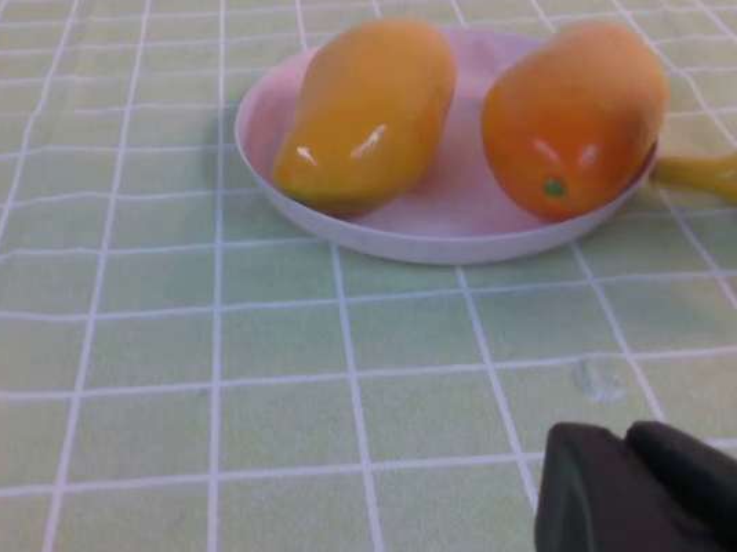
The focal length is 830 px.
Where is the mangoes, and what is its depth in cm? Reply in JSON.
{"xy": [373, 112], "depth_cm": 32.9}
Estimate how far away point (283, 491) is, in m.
0.259
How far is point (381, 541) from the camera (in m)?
0.245
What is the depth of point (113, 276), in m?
0.342
